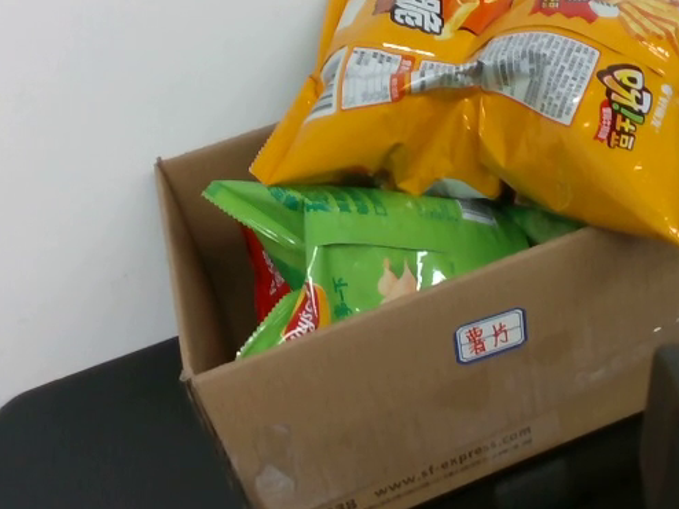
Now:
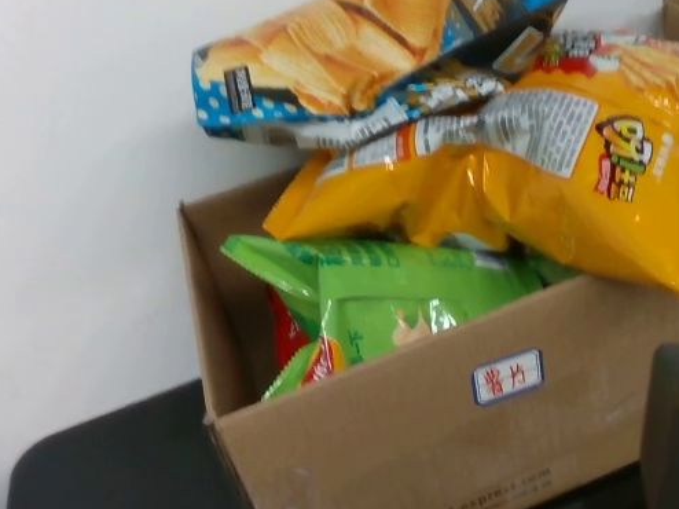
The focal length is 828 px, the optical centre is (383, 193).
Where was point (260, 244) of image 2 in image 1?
[244, 189]
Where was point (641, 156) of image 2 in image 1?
[640, 106]
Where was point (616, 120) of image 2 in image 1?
[616, 69]
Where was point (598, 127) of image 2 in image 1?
[599, 74]
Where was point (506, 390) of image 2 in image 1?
[488, 348]
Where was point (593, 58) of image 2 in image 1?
[592, 3]
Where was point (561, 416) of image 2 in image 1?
[545, 371]
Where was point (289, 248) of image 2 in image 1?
[274, 193]
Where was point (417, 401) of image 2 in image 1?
[401, 353]
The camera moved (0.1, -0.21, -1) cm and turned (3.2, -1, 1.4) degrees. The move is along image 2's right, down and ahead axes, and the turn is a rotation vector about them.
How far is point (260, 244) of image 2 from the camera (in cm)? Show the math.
In image 1: (244, 189)
Lens distortion: small
Corrected for the turn = (244, 189) rotated by (-3.2, 1, -1.4) degrees = (259, 238)
Shift in y = 238 - 244 = -6 px, too small to triangulate
Depth by eye ≈ 43.9 cm
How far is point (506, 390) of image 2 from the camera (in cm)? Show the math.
In image 1: (488, 348)
Lens distortion: small
Corrected for the turn = (488, 348) rotated by (-3.2, 1, -1.4) degrees = (508, 394)
Shift in y = 394 - 390 = 4 px, too small to triangulate
Depth by eye ≈ 40.6 cm
